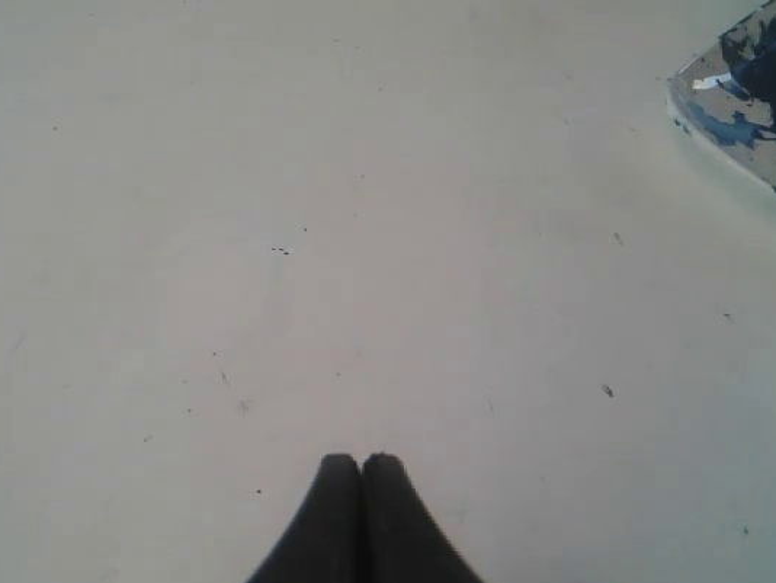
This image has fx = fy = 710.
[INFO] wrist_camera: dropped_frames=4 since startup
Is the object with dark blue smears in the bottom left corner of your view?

No, the object with dark blue smears is at the upper right edge.

How far must you still advance to be level with the spot at <738, 108>? I need it in mm. Answer in a sentence.

The along-axis distance from the fingertips to the spot at <738, 108> works out to 232 mm.

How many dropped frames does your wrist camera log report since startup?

4 frames

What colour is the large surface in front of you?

Off-white, with small dark marks

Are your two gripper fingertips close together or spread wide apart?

Close together

What's the planar correction from the current tool axis to the spot at <738, 108>? I need it in mm. Answer in a sentence.

Centering the claw on the spot at <738, 108> means moving it 171 mm right and 46 mm up.

